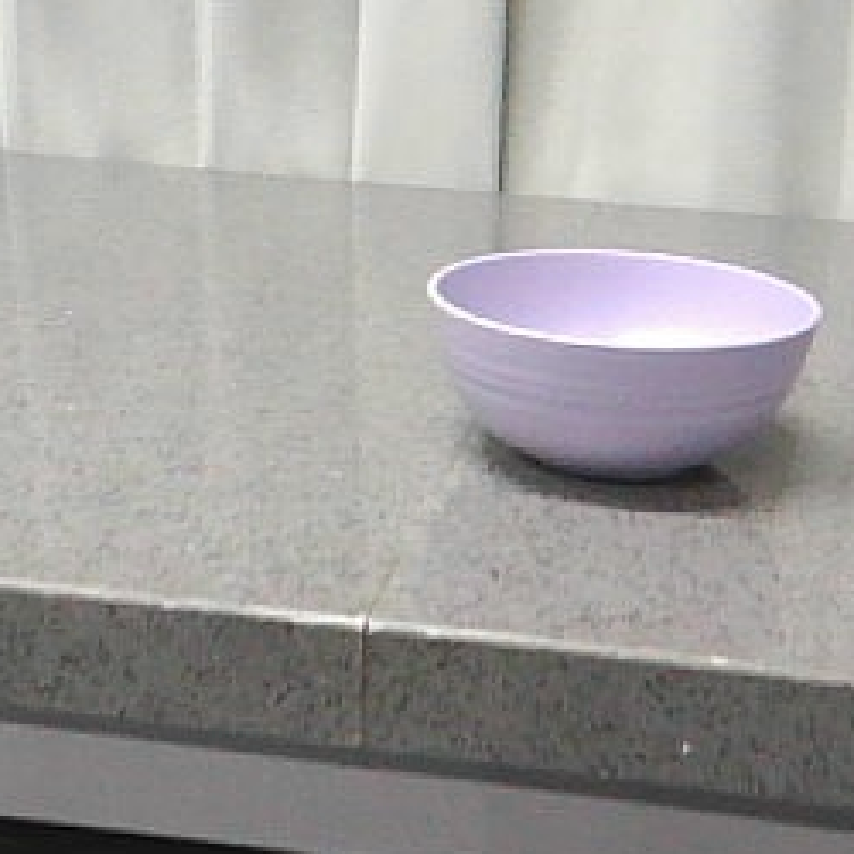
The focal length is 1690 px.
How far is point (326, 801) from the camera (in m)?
0.50
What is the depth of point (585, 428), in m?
0.54
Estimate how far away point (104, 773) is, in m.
0.51
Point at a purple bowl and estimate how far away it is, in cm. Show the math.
Position in the image: (613, 363)
Edge pixels: (449, 363), (801, 363)
Apparent size = 801 - 449 = 352 px
Physical size ≈ 11.5 cm
Depth = focal length * physical size / apparent size = 1690 * 11.5 / 352 = 55.2 cm
